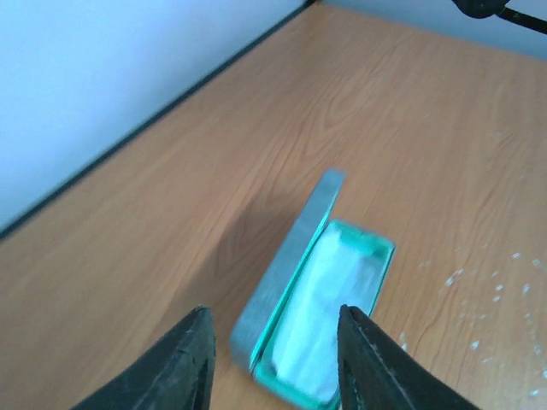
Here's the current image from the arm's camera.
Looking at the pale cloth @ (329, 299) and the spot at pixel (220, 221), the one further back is the spot at pixel (220, 221).
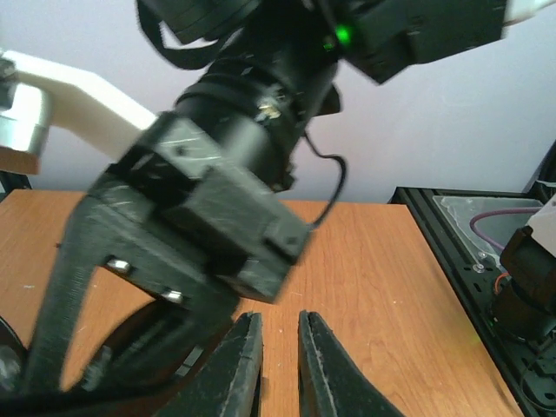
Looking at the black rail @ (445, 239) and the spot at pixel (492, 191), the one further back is the spot at pixel (492, 191).
